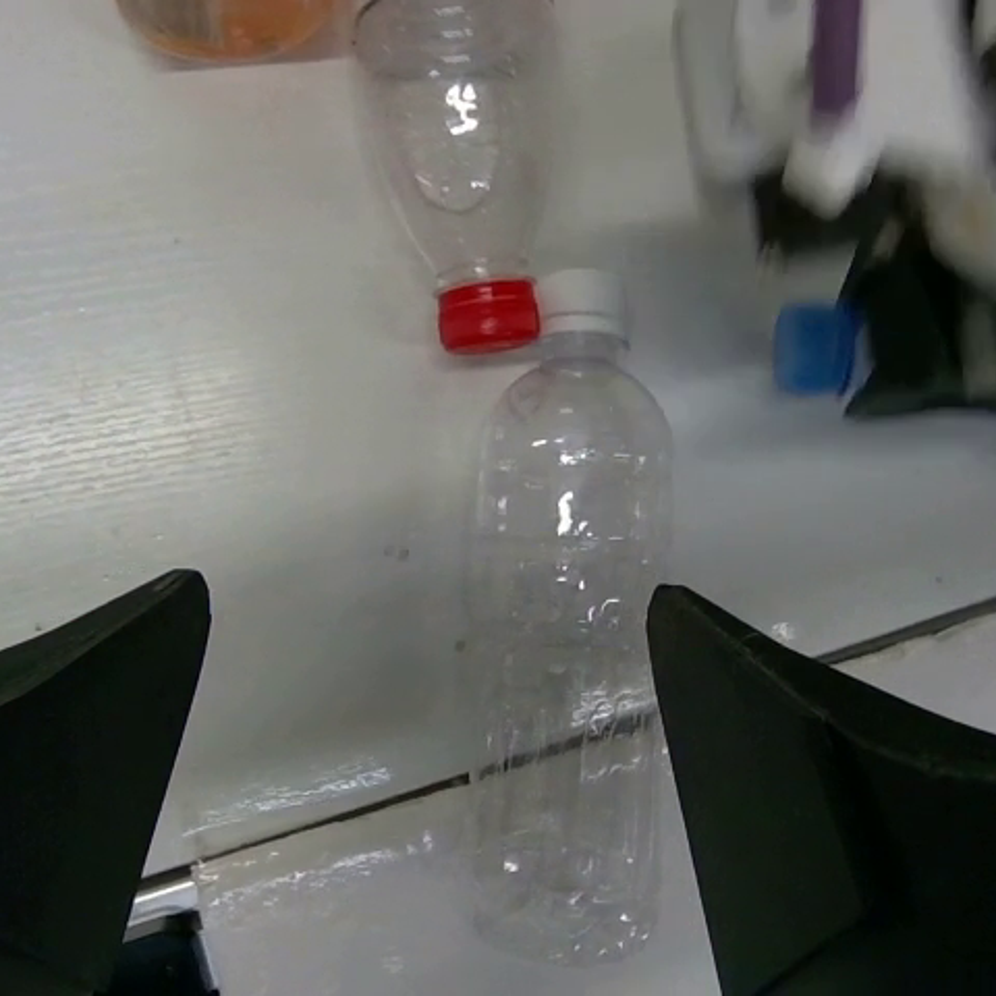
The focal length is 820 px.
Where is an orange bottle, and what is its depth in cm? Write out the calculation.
Pixel: (187, 30)
Edge pixels: (135, 31), (316, 31)
Size in the image = 316 - 135 = 181 px
Actual size ~ 5.5 cm
Depth = focal length * actual size / size in the image = 820 * 5.5 / 181 = 24.9 cm
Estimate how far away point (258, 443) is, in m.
0.272
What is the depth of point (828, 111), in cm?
14.6
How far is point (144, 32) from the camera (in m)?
0.244
